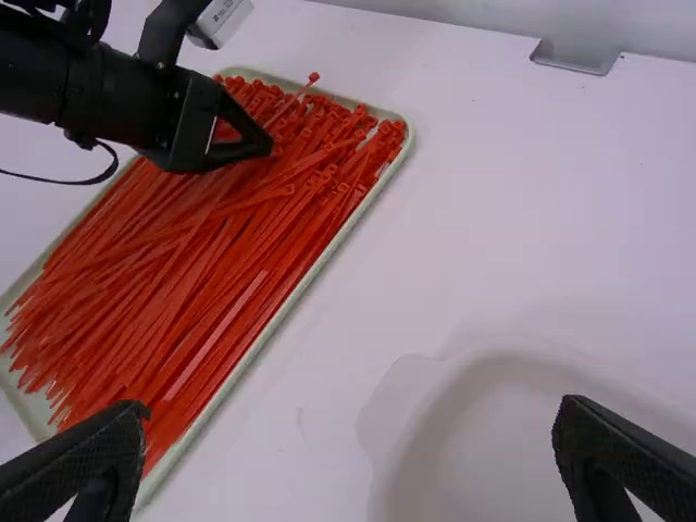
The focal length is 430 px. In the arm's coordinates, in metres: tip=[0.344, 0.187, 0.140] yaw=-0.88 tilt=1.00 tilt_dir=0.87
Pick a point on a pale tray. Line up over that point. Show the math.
Pale tray: pixel (344, 232)
Going straight down, the gripper lands at: (438, 476)
Error right in the image ≈ -0.051 m
Error up in the image ≈ 0.168 m
Image right, in the arm's axes = (cos(yaw), sin(yaw)) = (cos(-0.88), sin(-0.88)) = (0.637, -0.771)
Image up, in the arm's axes = (-sin(yaw), cos(yaw)) = (0.771, 0.637)
Move = error right × image right + error up × image up = -0.051 × (0.637, -0.771) + 0.168 × (0.771, 0.637) = (0.097, 0.146) m
Target = tip + move = (0.344, 0.187) + (0.097, 0.146) = (0.441, 0.333) m
Length of the move = √(0.097² + 0.146²) = 0.175 m
Already lined up (within 0.02 m)? 0.175 ≥ 0.02, so no
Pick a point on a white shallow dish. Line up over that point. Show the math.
White shallow dish: pixel (511, 434)
Going straight down, the gripper lands at: (438, 476)
Error right in the image ≈ 0.044 m
Error up in the image ≈ 0.020 m
Image right, in the arm's axes = (cos(yaw), sin(yaw)) = (cos(-0.88), sin(-0.88)) = (0.637, -0.771)
Image up, in the arm's axes = (-sin(yaw), cos(yaw)) = (0.771, 0.637)
Move = error right × image right + error up × image up = 0.044 × (0.637, -0.771) + 0.020 × (0.771, 0.637) = (0.043, -0.021) m
Target = tip + move = (0.344, 0.187) + (0.043, -0.021) = (0.387, 0.166) m
Length of the move = √(0.043² + (-0.021)²) = 0.048 m
Already lined up (within 0.02 m)? 0.048 ≥ 0.02, so no
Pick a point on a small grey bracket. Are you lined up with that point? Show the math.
Small grey bracket: pixel (576, 56)
Going straight down, the gripper lands at: (438, 476)
Error right in the image ≈ 0.156 m
Error up in the image ≈ 0.322 m
Image right, in the arm's axes = (cos(yaw), sin(yaw)) = (cos(-0.88), sin(-0.88)) = (0.637, -0.771)
Image up, in the arm's axes = (-sin(yaw), cos(yaw)) = (0.771, 0.637)
Move = error right × image right + error up × image up = 0.156 × (0.637, -0.771) + 0.322 × (0.771, 0.637) = (0.348, 0.085) m
Target = tip + move = (0.344, 0.187) + (0.348, 0.085) = (0.692, 0.272) m
Length of the move = √(0.348² + 0.085²) = 0.358 m
Lined up (within 0.02 m)? 0.358 ≥ 0.02, so no
